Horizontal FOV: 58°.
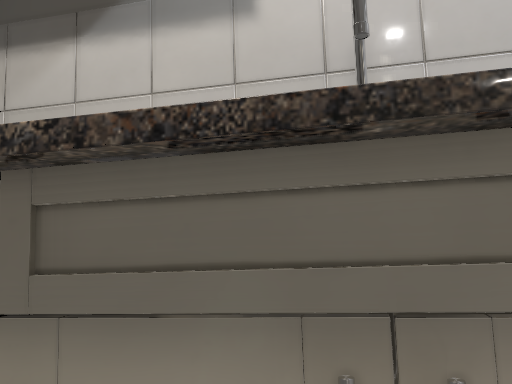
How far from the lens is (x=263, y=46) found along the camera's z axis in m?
1.03

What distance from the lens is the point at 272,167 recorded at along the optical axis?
395 mm

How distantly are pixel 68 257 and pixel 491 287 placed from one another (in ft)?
1.21

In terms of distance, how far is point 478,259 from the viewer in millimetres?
357

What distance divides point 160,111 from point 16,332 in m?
0.25

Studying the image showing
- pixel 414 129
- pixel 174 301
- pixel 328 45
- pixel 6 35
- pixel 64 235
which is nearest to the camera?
pixel 414 129

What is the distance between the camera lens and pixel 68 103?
1127mm

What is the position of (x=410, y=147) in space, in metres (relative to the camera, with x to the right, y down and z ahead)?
(0.125, -0.036, 0.371)

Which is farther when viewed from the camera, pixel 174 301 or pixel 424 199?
pixel 174 301

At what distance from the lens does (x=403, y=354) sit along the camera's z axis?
35.4 centimetres

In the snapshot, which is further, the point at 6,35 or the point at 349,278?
the point at 6,35

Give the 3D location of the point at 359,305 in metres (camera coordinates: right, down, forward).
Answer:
(0.083, 0.091, 0.365)

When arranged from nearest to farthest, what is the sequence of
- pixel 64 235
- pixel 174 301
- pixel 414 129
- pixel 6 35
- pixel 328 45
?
pixel 414 129 → pixel 174 301 → pixel 64 235 → pixel 328 45 → pixel 6 35

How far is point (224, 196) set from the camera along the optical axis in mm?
410

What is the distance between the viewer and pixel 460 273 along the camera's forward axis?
0.35 m

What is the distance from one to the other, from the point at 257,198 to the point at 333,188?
6.7 centimetres

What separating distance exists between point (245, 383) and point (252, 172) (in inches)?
6.94

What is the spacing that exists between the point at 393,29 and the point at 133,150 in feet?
2.47

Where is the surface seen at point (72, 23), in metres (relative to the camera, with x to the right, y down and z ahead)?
(-0.461, -0.423, 1.151)

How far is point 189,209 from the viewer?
1.364 ft

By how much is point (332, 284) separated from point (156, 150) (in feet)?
0.63

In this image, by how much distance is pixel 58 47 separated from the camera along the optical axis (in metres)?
1.15

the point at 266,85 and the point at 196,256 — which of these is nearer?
the point at 196,256
